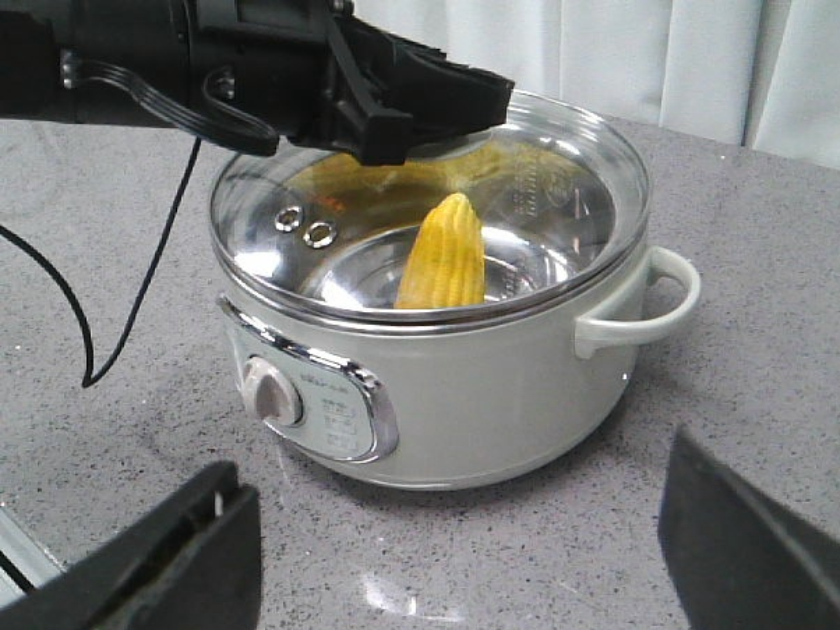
### How far off are the gripper fingertips from the corn @ (444, 265)? Measure in m.
0.287 meters

### In the left-right direction, how far is the knob @ (271, 397) from the fingers? Measure in m.
0.088 meters left

### What's the along-axis gap between the gripper tips and the knob @ (271, 397)? Measure in m.
0.204 meters

